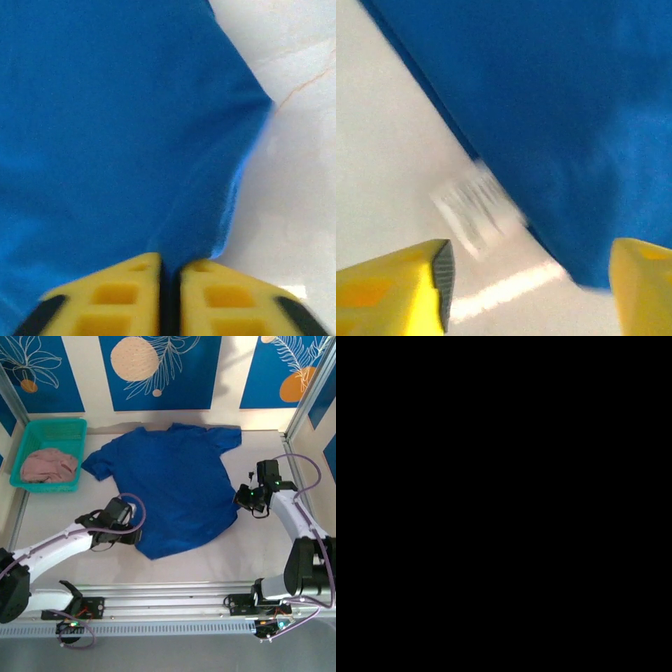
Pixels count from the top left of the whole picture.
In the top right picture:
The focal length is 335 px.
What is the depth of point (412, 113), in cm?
14.8
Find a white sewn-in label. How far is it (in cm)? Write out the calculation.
Location: (477, 206)
Edge pixels: (454, 177), (502, 243)
Apparent size = √((502 - 454)² + (243 - 177)²) = 82 px
Real size ≈ 3.8 cm
Depth = focal length · real size / apparent size = 335 · 3.8 / 82 = 15.5 cm
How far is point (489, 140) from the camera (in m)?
0.151
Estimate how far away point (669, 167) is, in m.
0.165
